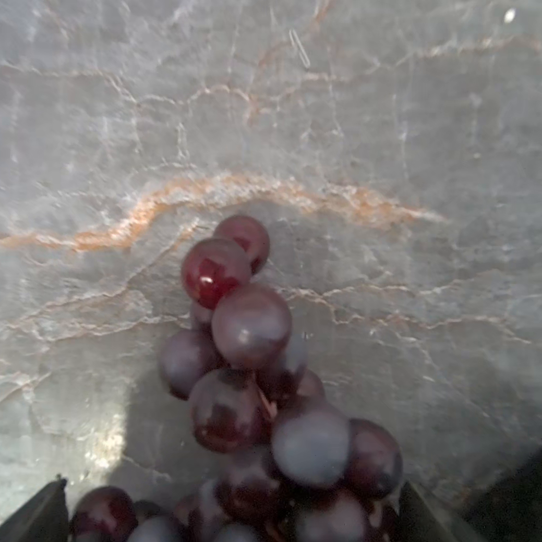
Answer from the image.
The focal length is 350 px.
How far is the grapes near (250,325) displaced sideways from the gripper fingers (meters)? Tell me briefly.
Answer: 0.005 m right, more or less.
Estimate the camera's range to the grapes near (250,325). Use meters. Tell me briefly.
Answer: 0.078 m.
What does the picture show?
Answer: A bunch of dark reddish-purple grapes lies on a grey, stone-like surface with orange and white veins.
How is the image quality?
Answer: The image is a bit soft and dim, with shadow toward the bottom and a bright reflection at the lower left.
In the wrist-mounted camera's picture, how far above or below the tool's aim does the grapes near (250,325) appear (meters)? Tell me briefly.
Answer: Roughly 0.048 m up.
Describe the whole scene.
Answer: A bunch of dark red and purple grapes rests on a grey surface with a marbled look, crossed by orange and whitish veins. The bunch continues past the bottom edge of the view, where the dark tips of what looks like a gripper show on either side. A shadow falls across the lower part of the surface.
